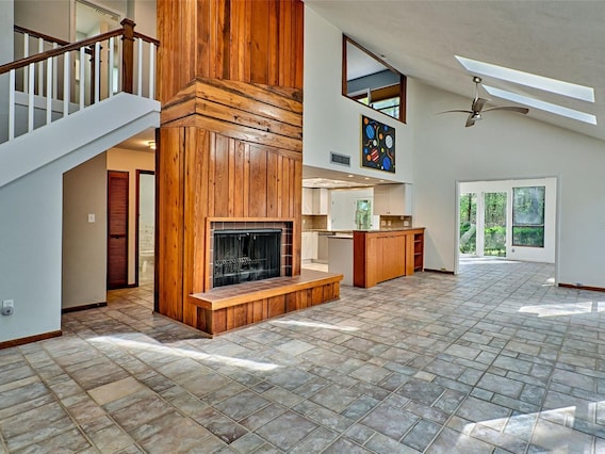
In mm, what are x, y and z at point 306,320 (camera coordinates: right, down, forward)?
(44, 1153, 4302)

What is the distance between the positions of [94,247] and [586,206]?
826 centimetres

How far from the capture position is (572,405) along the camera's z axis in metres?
2.41

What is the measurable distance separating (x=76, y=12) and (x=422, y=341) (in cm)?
713

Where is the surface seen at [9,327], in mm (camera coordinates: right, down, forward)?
(-2766, 948, 3236)

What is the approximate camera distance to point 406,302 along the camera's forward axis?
533 cm

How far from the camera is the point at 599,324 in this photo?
4.32m

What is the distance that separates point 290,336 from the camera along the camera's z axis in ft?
12.2

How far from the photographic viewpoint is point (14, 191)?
325cm

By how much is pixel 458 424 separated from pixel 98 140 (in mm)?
4162

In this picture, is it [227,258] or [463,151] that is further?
[463,151]

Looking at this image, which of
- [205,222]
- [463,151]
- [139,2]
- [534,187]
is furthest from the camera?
[534,187]

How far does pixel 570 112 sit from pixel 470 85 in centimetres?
156

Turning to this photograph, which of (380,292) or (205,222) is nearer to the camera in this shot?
(205,222)

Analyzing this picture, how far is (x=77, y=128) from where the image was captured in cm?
357

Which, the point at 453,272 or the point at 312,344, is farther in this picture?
the point at 453,272

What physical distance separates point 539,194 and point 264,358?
35.1 feet

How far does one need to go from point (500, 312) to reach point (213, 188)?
4.17 meters

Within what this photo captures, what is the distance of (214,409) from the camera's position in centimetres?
227

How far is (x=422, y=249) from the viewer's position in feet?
27.9

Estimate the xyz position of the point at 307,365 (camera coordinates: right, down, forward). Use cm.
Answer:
(4, 119, 299)

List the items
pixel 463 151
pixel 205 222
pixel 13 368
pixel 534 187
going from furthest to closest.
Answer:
pixel 534 187 > pixel 463 151 > pixel 205 222 > pixel 13 368

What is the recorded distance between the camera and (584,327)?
13.7 feet
